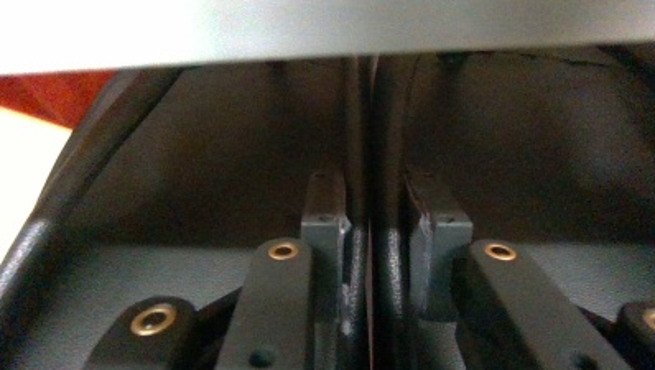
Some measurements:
Estimate how far from the lens point <275, 196> is.
A: 79mm
B: 164mm
B: 164mm
What's the distance to point <160, 186> from the camera position?
A: 67mm
B: 106mm
C: 168mm
C: 168mm
From the camera, how far is point <333, 255>?
A: 78mm
B: 8mm
C: 17mm
D: 37mm
A: 78mm
From the camera, how far is point <213, 137>?
A: 100mm
B: 31mm
C: 182mm
D: 55mm
C: 182mm
Tell me the distance between point <213, 137> and point <333, 255>.
A: 275mm
B: 58mm
C: 27mm
D: 126mm
D: 126mm
How far back from the lens is point <196, 211>?
A: 76mm
B: 36mm
C: 342mm
D: 161mm
D: 161mm
Is point <578, 143> set back farther from the camera than point <38, 329>?
A: Yes
B: No
A: Yes
